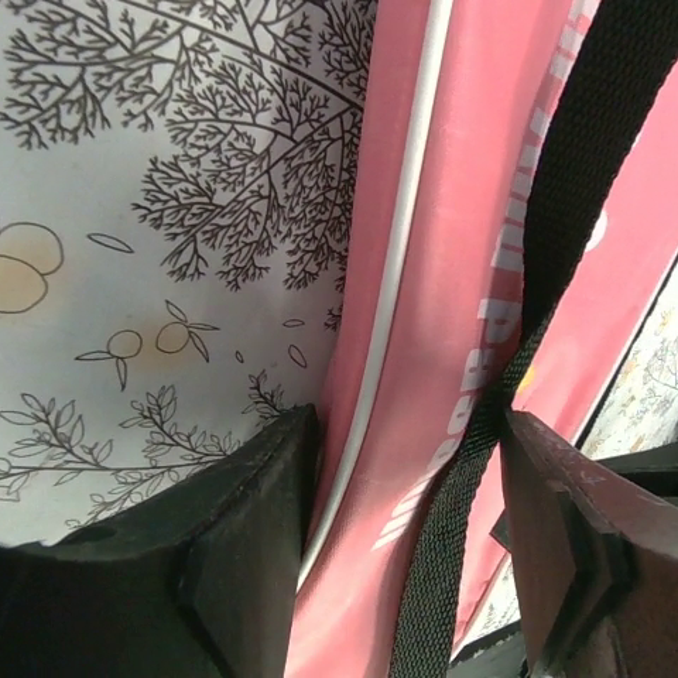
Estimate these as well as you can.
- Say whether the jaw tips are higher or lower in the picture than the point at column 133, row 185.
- lower
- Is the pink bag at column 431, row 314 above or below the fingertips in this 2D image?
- above
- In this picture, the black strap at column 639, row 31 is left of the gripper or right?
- right
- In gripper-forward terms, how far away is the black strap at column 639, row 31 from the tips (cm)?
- 4.2 centimetres
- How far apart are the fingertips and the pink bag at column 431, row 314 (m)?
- 0.036 metres
